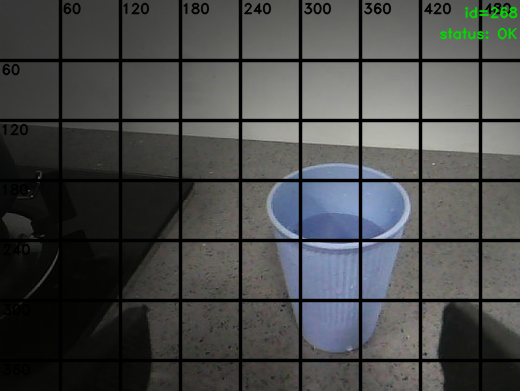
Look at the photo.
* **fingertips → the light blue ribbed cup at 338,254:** 119 mm
